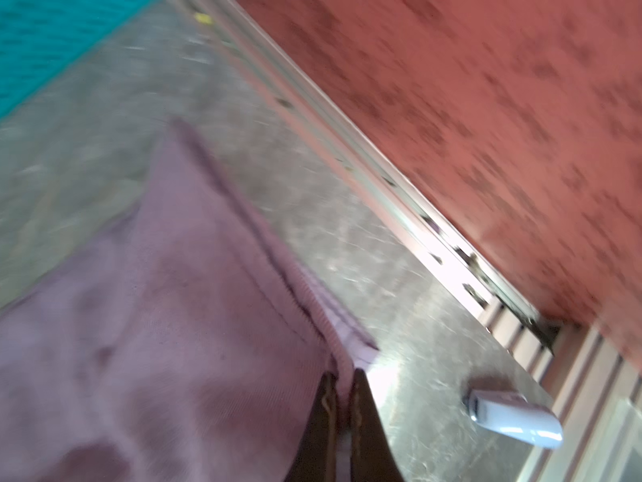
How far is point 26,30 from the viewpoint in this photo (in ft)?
0.636

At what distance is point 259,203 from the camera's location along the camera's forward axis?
0.240m

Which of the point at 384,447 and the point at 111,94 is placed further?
the point at 111,94

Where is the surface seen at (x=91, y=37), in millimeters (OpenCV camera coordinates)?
(-188, -157, 232)

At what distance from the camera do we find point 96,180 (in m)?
0.226

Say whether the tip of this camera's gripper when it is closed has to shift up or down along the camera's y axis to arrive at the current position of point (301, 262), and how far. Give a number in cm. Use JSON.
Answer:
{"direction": "up", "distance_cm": 3.1}

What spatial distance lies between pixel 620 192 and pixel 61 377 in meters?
0.367

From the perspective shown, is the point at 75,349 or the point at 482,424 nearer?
the point at 75,349

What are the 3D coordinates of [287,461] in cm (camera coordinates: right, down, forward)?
(-1.9, 11.9, 16.1)

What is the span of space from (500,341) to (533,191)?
0.147 metres

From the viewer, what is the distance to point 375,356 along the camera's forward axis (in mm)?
233

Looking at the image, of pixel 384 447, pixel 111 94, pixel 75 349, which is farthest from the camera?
pixel 111 94

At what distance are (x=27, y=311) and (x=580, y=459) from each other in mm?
462

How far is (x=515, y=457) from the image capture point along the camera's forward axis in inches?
9.27

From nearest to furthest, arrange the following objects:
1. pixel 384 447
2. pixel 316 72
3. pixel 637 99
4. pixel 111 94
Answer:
pixel 384 447 < pixel 637 99 < pixel 111 94 < pixel 316 72

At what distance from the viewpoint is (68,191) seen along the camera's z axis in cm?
22.2

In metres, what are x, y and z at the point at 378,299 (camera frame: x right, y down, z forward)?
(0.052, 0.049, 0.241)

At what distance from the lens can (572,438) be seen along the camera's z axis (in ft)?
0.797

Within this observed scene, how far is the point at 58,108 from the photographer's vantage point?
231mm

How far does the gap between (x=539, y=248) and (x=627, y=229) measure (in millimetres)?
71

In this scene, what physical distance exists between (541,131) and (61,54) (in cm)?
36.2

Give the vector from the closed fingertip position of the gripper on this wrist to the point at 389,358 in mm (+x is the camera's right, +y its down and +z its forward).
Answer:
(55, 47, 139)

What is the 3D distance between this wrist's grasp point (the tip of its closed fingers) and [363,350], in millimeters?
146

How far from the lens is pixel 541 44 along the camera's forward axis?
140 mm

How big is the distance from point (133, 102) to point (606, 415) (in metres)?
0.515

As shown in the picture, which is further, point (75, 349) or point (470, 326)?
point (470, 326)

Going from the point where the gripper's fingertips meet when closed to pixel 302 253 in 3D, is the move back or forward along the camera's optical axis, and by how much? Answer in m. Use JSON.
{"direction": "forward", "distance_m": 0.143}
